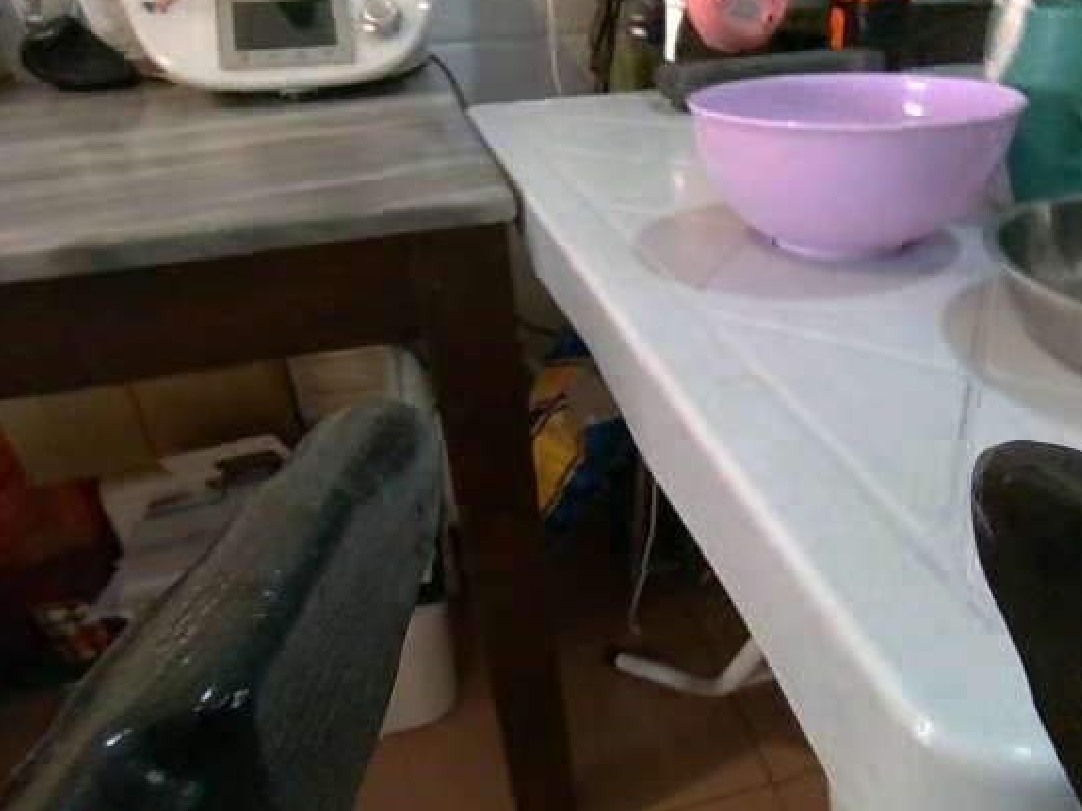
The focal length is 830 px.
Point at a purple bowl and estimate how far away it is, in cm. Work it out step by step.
Location: (841, 165)
Edge pixels: (706, 165), (997, 165)
Size in pixels = 997 − 706 = 291 px
True size ≈ 11.8 cm
Distance = focal length × true size ÷ size in pixels = 830 × 11.8 ÷ 291 = 33.7 cm
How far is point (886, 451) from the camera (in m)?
0.229
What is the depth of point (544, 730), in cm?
76.4
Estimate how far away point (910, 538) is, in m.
0.195
